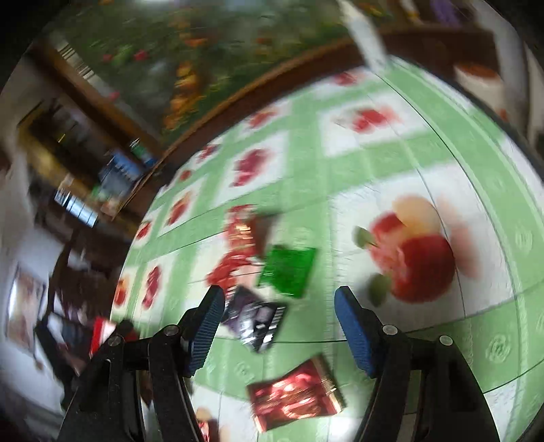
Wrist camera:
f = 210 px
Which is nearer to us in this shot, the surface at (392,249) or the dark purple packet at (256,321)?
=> The surface at (392,249).
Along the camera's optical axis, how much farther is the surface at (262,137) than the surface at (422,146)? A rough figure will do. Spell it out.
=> Twenty centimetres.
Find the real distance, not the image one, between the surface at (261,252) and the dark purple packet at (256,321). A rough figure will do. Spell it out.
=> Seven centimetres.
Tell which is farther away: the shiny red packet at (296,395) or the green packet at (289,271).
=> The green packet.
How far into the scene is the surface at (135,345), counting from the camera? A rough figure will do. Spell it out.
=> Seven centimetres.
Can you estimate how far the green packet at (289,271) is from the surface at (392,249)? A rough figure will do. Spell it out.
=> Nine centimetres.
